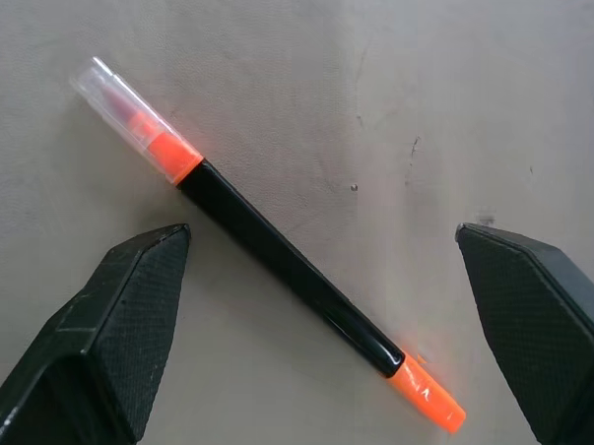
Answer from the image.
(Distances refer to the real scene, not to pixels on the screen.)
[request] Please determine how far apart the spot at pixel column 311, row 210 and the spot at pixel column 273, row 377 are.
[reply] About 47 millimetres, straight-line.
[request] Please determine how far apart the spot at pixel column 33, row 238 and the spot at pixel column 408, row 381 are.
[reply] About 108 millimetres, straight-line.
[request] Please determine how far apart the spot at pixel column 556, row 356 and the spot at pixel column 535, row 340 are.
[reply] About 5 millimetres, straight-line.
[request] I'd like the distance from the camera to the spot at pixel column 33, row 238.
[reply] Estimated at 87 millimetres.
